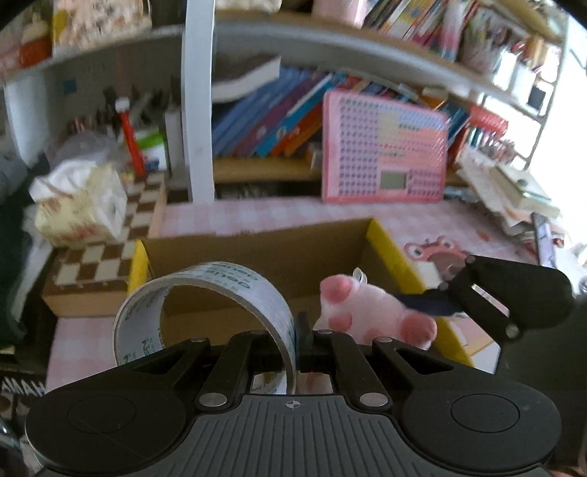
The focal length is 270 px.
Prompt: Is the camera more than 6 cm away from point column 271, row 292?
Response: yes

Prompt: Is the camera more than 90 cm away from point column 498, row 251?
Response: no

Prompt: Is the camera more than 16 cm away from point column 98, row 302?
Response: yes

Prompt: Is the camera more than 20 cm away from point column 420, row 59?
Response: yes

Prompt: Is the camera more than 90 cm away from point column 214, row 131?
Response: no

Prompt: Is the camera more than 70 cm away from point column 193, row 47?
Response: no

